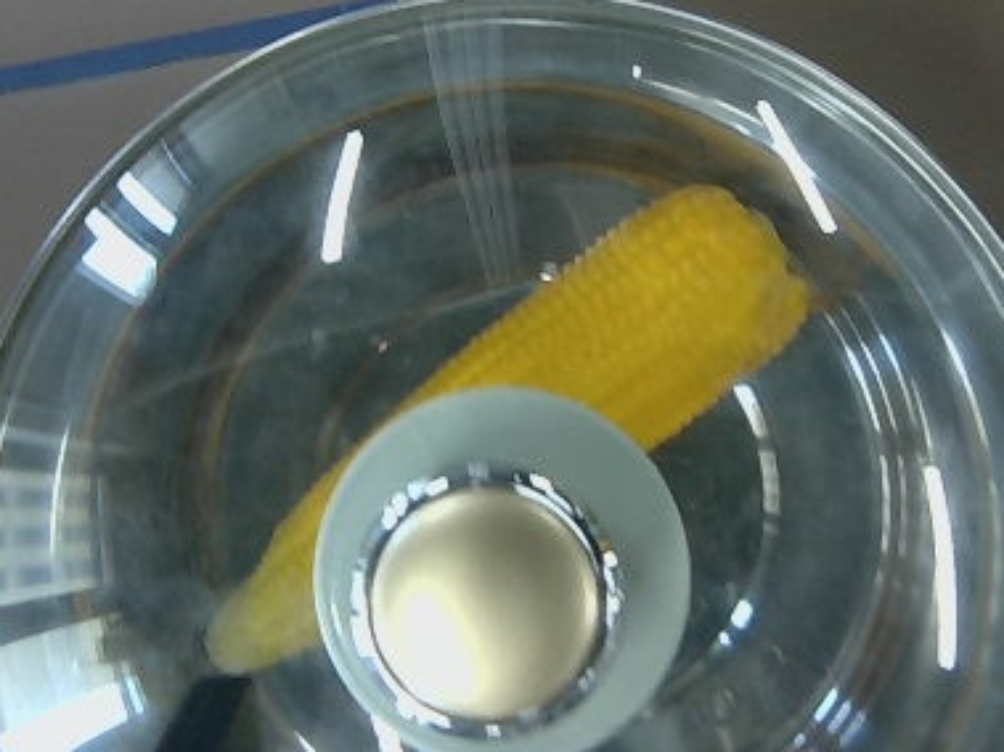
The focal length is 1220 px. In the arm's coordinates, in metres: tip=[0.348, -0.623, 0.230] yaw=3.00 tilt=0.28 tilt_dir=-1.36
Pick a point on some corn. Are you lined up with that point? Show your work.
Corn: pixel (682, 297)
Going straight down, the gripper lands at: (633, 641)
Offset right in the picture ≈ 0.012 m
Offset up in the picture ≈ 0.066 m
Picture right, in the arm's axes = (cos(yaw), sin(yaw)) = (cos(3.00), sin(3.00)) = (-0.990, 0.141)
Picture up, in the arm's axes = (-sin(yaw), cos(yaw)) = (-0.141, -0.990)
Move = offset right × picture right + offset up × picture up = 0.012 × (-0.990, 0.141) + 0.066 × (-0.141, -0.990) = (-0.021, -0.064) m
New position = tip + move = (0.348, -0.623) + (-0.021, -0.064) = (0.327, -0.687) m
Distance to move = √((-0.021)² + (-0.064)²) = 0.067 m
Lined up (within 0.02 m)? 0.067 ≥ 0.02, so no
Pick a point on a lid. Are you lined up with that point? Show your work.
Lid: pixel (766, 612)
Going straight down, the gripper lands at: (633, 641)
Offset right in the picture ≈ 0.031 m
Offset up in the picture ≈ -0.012 m (measured in the arm's xy plane; from this camera angle, the point appears above the landing spot)
Picture right, in the arm's axes = (cos(yaw), sin(yaw)) = (cos(3.00), sin(3.00)) = (-0.990, 0.141)
Picture up, in the arm's axes = (-sin(yaw), cos(yaw)) = (-0.141, -0.990)
Move = offset right × picture right + offset up × picture up = 0.031 × (-0.990, 0.141) + (-0.012) × (-0.141, -0.990) = (-0.029, 0.016) m
New position = tip + move = (0.348, -0.623) + (-0.029, 0.016) = (0.319, -0.607) m
Distance to move = √((-0.029)² + 0.016²) = 0.033 m
Lined up (within 0.02 m)? 0.033 ≥ 0.02, so no
